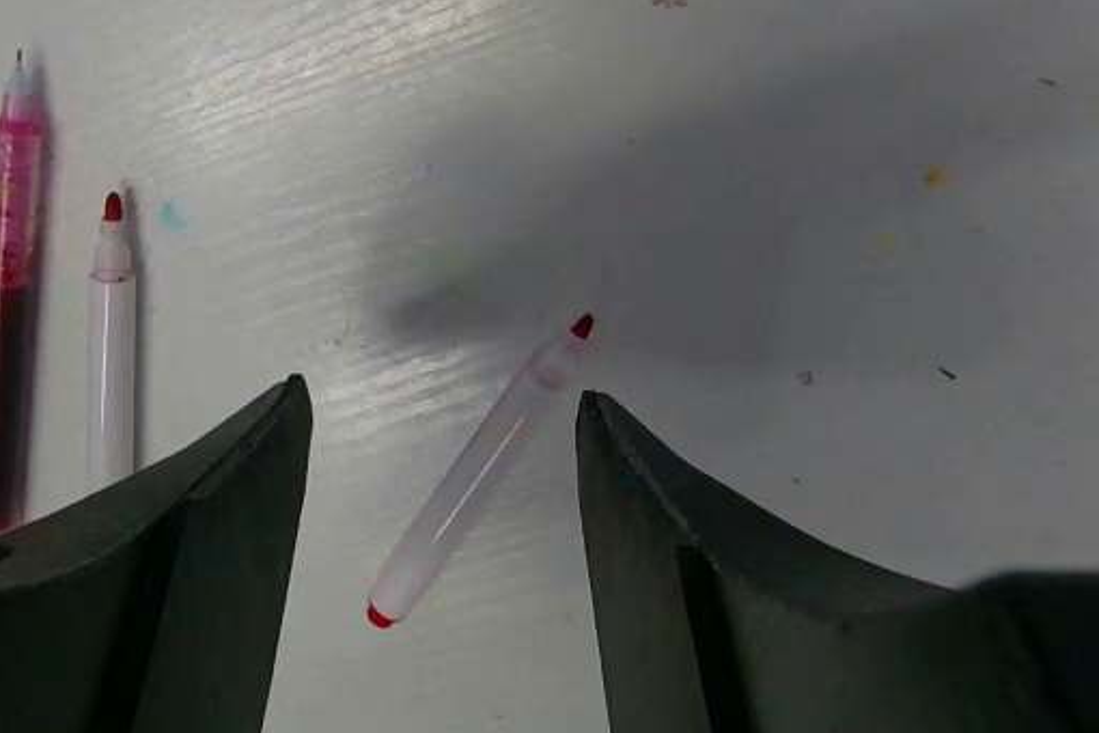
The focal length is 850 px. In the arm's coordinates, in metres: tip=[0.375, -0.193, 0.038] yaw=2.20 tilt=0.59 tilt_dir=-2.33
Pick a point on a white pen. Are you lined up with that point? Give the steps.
White pen: pixel (520, 410)
Spot straight below the gripper: (463, 360)
Error right in the picture ≈ 0.012 m
Error up in the picture ≈ -0.010 m
Picture right, in the arm's axes = (cos(yaw), sin(yaw)) = (cos(2.20), sin(2.20)) = (-0.589, 0.808)
Picture up, in the arm's axes = (-sin(yaw), cos(yaw)) = (-0.808, -0.589)
Move = error right × picture right + error up × picture up = 0.012 × (-0.589, 0.808) + (-0.010) × (-0.808, -0.589) = (0.001, 0.016) m
Goal = tip + move = (0.375, -0.193) + (0.001, 0.016) = (0.376, -0.177) m
Length of the move = √(0.001² + 0.016²) = 0.016 m
Lined up (within 0.02 m)? 0.016 < 0.02, so yes
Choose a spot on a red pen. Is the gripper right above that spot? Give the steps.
Red pen: pixel (14, 139)
Spot straight below the gripper: (463, 360)
Error right in the picture ≈ -0.087 m
Error up in the picture ≈ 0.044 m
Picture right, in the arm's axes = (cos(yaw), sin(yaw)) = (cos(2.20), sin(2.20)) = (-0.589, 0.808)
Picture up, in the arm's axes = (-sin(yaw), cos(yaw)) = (-0.808, -0.589)
Move = error right × picture right + error up × picture up = -0.087 × (-0.589, 0.808) + 0.044 × (-0.808, -0.589) = (0.016, -0.096) m
Goal = tip + move = (0.375, -0.193) + (0.016, -0.096) = (0.391, -0.289) m
Length of the move = √(0.016² + (-0.096)²) = 0.097 m
Lined up (within 0.02 m)? 0.097 ≥ 0.02, so no
